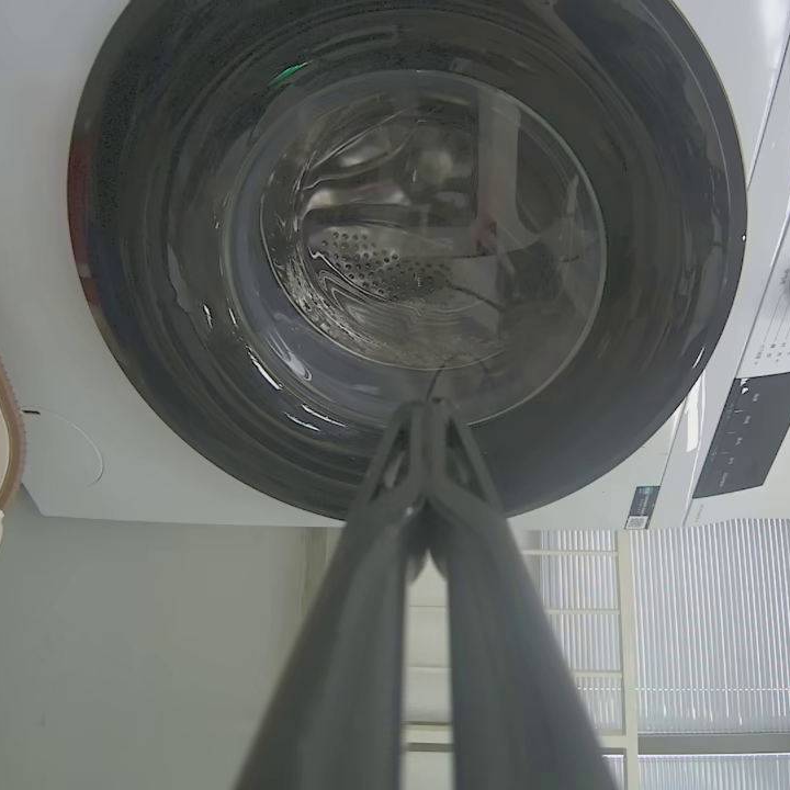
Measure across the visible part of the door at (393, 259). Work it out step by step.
Real size ≈ 48.6 cm
Edges: (75, 259), (741, 259)
Apparent size = 741 - 75 = 666 px
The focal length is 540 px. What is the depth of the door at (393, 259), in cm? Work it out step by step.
Distance from the camera = focal length · real size / apparent size = 540 · 48.6 / 666 = 39.4 cm
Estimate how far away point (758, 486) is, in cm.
58.8
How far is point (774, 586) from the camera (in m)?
1.691
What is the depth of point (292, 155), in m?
0.419
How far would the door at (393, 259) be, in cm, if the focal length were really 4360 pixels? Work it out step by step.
Distance from the camera = focal length · real size / apparent size = 4360 · 48.6 / 666 = 318.2 cm
